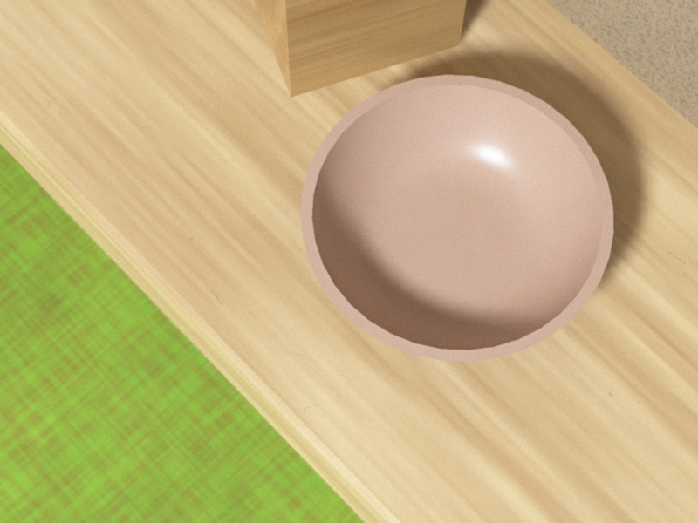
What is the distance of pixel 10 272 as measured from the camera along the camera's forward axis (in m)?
1.107

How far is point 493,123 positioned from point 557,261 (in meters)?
0.042

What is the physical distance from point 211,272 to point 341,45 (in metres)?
0.071

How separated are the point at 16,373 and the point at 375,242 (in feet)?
2.370

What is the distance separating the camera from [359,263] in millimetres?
399

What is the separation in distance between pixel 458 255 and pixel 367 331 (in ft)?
0.139

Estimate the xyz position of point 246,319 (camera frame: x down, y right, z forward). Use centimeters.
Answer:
(1.5, -2.7, 40.0)

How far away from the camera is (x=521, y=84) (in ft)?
1.401

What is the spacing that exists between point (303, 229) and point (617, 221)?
9.0cm

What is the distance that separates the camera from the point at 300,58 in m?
0.407

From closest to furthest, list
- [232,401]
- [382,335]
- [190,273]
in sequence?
[382,335] < [190,273] < [232,401]

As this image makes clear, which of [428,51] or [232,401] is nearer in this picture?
[428,51]

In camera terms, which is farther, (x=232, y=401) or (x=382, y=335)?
(x=232, y=401)

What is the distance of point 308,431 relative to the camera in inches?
15.30

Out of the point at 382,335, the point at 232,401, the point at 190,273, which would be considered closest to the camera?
the point at 382,335

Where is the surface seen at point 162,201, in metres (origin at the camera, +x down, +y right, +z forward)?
(-0.016, -0.051, 0.412)

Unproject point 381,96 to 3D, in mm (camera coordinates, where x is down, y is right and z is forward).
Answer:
(-44, 9, 399)

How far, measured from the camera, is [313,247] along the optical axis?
0.382m

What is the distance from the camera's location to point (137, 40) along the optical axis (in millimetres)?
431

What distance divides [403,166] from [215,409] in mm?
680

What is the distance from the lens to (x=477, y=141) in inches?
16.14

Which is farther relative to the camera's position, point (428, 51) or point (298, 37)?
point (428, 51)

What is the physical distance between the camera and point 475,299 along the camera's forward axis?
1.305 feet
